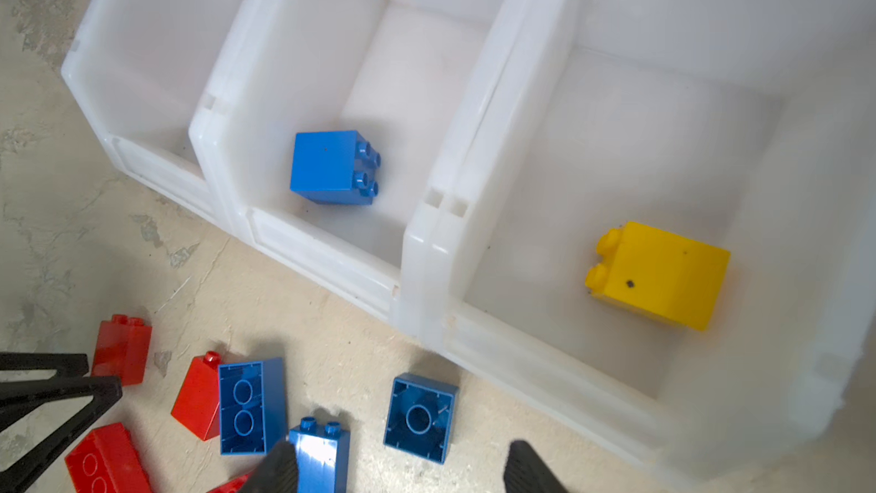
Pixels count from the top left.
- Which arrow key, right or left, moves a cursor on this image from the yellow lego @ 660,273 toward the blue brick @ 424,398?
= left
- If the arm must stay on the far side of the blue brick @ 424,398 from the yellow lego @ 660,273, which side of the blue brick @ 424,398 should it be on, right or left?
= left
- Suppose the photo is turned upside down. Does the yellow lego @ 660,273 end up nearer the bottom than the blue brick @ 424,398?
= yes
